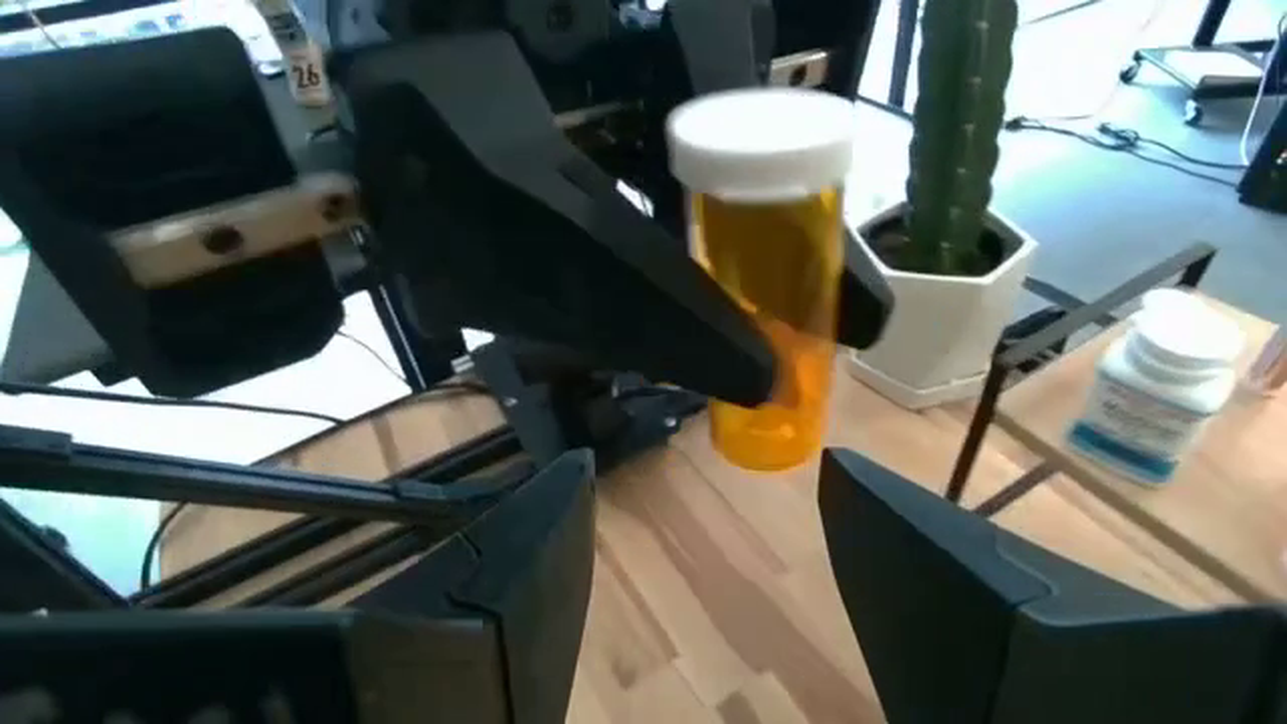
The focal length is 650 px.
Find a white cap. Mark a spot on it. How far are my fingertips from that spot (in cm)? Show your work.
Where the fingertips would meet: pixel (717, 474), depth ≈ 10.9 cm
White cap: pixel (761, 139), depth ≈ 7.4 cm
Ahead = object depth - fingertip depth = 7.4 - 10.9 = -3.5 cm
Right of the fingertips ≈ 0.2 cm
Down from the fingertips ≈ -4.4 cm
Distance = sqrt(ahead^2 + right^2 + down^2) = sqrt((-3.5)^2 + 0.2^2 + (-4.4)^2) = 5.6 cm
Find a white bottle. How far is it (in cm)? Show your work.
Pixel: (1163, 381)
Edge pixels: (1108, 463), (1210, 309)
Span in the image = sqrt((1210 - 1108)^2 + (463 - 309)^2) = 185 px
Physical span ≈ 8.7 cm
Distance = focal length * physical span / span in the image = 650 * 8.7 / 185 = 30.6 cm
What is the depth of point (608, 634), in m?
0.449
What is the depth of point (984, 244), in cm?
53.7
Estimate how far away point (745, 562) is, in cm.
48.3
